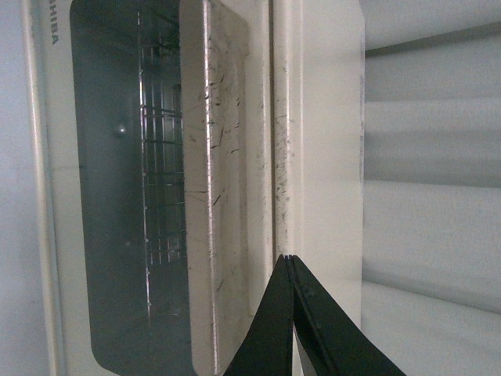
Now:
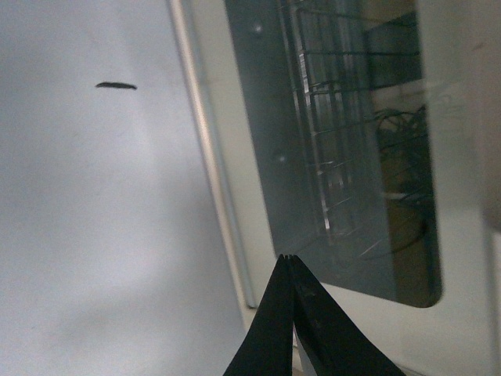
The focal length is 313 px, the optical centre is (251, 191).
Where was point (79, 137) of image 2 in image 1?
out of view
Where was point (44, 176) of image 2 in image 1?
out of view
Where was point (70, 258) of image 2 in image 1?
out of view
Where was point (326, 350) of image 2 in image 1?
on the gripper
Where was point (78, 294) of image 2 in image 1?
out of view
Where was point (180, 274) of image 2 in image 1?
out of view
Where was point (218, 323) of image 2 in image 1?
out of view
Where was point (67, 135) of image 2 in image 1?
out of view
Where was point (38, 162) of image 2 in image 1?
out of view
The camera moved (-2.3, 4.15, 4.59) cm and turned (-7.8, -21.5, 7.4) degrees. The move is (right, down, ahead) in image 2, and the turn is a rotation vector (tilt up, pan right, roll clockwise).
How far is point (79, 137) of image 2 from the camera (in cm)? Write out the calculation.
In image 1: out of view, so can't triangulate
Depth ≈ 18.1 cm
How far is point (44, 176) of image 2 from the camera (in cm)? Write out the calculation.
In image 1: out of view, so can't triangulate
Depth ≈ 17.0 cm
